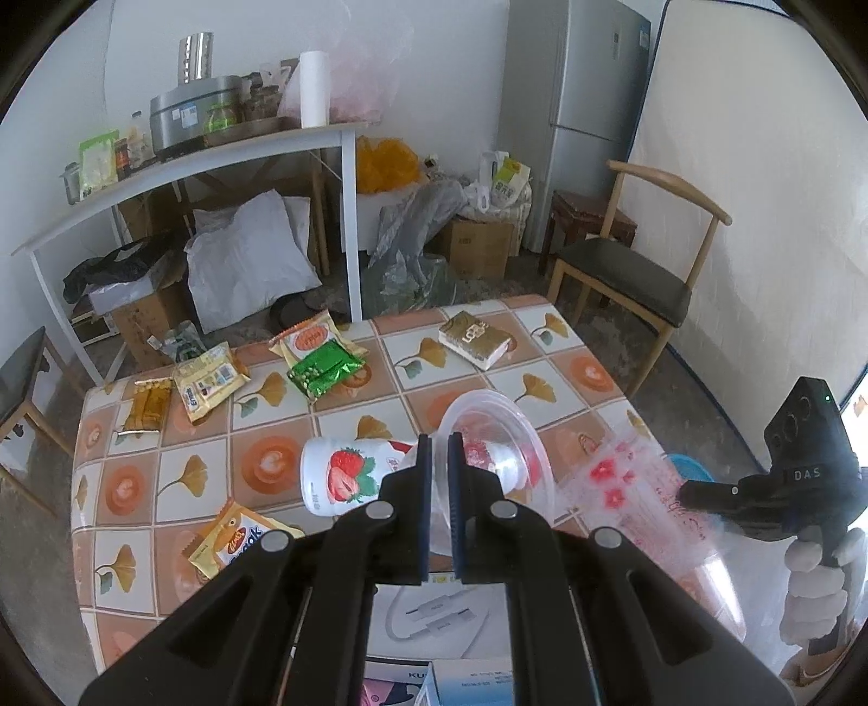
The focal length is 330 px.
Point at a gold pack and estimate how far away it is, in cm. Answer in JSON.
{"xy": [478, 340], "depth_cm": 40.5}
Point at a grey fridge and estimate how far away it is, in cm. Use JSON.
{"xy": [586, 98], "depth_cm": 109.4}
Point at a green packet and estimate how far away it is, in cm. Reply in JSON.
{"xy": [326, 370], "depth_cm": 34.5}
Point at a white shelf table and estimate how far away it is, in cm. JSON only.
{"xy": [217, 158], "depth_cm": 51.6}
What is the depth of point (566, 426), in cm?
35.2
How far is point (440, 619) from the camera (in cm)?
16.0
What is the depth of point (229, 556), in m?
0.206
